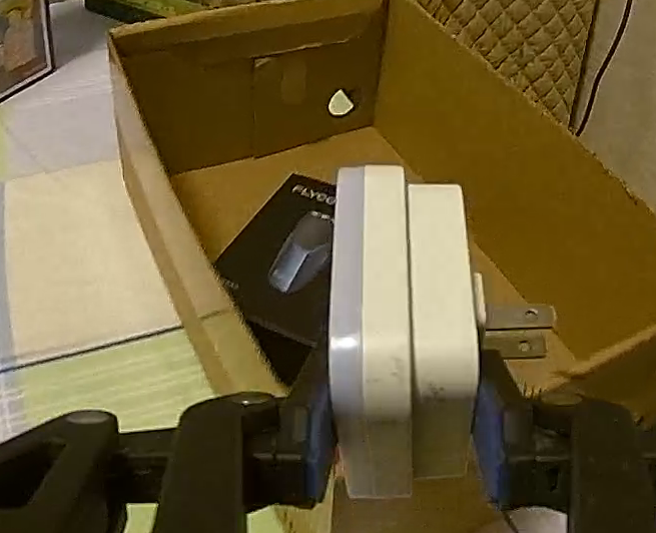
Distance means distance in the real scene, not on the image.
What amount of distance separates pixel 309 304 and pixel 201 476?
13.05 inches

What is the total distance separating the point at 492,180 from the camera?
484mm

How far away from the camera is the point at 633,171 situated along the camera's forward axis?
99.1 centimetres

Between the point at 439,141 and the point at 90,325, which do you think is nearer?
the point at 90,325

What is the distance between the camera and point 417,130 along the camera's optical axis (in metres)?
0.556

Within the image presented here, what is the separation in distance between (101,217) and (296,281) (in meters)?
0.179

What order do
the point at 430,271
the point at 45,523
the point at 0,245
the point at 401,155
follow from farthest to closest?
the point at 401,155
the point at 0,245
the point at 430,271
the point at 45,523

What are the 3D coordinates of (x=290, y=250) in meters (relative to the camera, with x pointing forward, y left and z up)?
(0.446, 0.022, 0.009)

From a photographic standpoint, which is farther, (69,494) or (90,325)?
(90,325)

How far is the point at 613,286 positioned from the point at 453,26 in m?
0.572

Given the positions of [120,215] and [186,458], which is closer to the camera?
[186,458]

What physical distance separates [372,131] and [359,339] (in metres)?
0.488

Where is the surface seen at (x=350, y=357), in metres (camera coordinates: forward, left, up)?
(0.137, -0.004, -0.017)

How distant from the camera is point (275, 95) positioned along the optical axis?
0.544 metres

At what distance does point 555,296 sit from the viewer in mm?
457

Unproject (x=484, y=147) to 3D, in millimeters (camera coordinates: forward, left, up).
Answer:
(483, -103, 78)

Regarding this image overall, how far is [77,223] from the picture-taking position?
518 millimetres

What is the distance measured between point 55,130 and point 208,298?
33.2cm

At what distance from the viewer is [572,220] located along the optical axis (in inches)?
16.49

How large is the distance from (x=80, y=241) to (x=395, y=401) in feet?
1.373

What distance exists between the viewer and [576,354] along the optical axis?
452mm

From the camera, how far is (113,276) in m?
0.486

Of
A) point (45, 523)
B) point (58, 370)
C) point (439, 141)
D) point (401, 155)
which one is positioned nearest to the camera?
point (45, 523)
